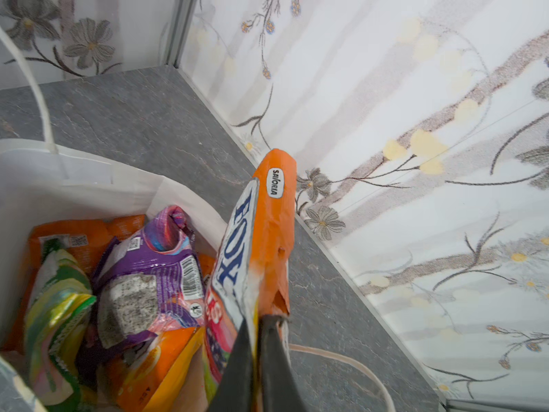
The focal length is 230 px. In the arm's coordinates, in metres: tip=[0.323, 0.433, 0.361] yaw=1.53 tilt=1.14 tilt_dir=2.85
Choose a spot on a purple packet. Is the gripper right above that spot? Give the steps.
Purple packet: at (160, 260)
Where the gripper would land: (254, 332)
Error right in the image: about -0.029 m
Error up in the image: about 0.069 m
Image right, in the arm's axes = (cos(yaw), sin(yaw)) = (cos(1.53), sin(1.53)) = (0.041, 0.999)
Image up, in the arm's axes = (-sin(yaw), cos(yaw)) = (-0.999, 0.041)
Move = error right * image right + error up * image up = -0.029 * (0.041, 0.999) + 0.069 * (-0.999, 0.041) = (-0.070, -0.026) m
Goal = tip + move = (0.323, 0.433) + (-0.070, -0.026) = (0.253, 0.407) m
Length of the move = sqrt((-0.070)^2 + (-0.026)^2) = 0.075 m
Lined up (within 0.02 m)? 0.075 >= 0.02, so no
